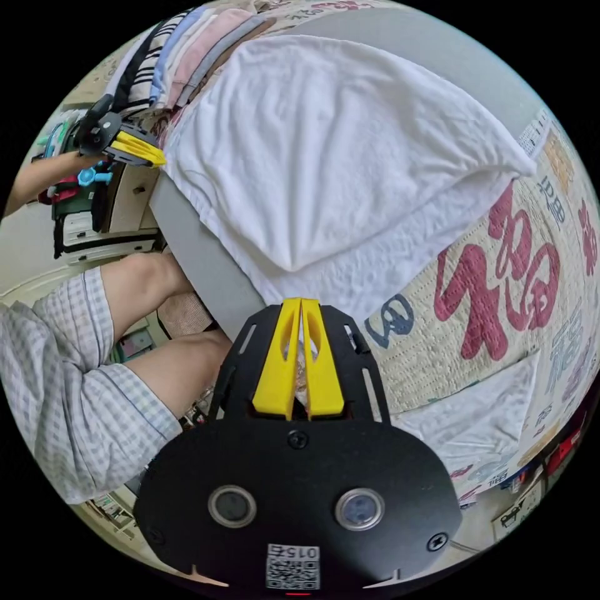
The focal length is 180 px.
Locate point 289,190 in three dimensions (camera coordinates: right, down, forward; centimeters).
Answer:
(-1.2, -14.5, 19.6)

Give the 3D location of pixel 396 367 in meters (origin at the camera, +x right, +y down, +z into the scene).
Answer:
(0.143, 0.091, 0.222)

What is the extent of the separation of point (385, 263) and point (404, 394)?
0.205 metres

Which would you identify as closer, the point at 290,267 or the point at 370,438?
the point at 370,438

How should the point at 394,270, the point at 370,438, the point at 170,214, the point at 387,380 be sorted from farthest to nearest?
the point at 170,214 → the point at 387,380 → the point at 394,270 → the point at 370,438

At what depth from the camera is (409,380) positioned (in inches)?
8.59

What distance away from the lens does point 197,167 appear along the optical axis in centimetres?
23.7

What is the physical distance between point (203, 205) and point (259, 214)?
128 mm

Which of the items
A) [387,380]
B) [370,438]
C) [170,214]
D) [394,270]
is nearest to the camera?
[370,438]

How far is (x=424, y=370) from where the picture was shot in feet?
0.676

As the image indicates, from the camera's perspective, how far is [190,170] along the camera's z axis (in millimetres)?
245

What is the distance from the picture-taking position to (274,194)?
20.5 cm

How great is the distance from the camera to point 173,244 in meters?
0.310

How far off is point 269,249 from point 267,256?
0.011 m

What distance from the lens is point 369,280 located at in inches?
7.89

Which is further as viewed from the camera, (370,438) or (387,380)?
(387,380)

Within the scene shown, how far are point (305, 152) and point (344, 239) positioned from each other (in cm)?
12.4

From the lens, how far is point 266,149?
0.186 meters

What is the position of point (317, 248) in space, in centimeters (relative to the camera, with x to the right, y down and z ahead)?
(2.3, -6.9, 20.9)

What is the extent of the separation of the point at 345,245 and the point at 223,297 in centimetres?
21.6

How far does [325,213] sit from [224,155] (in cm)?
20.5

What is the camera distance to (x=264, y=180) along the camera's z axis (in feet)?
0.664

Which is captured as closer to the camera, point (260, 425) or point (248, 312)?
point (260, 425)
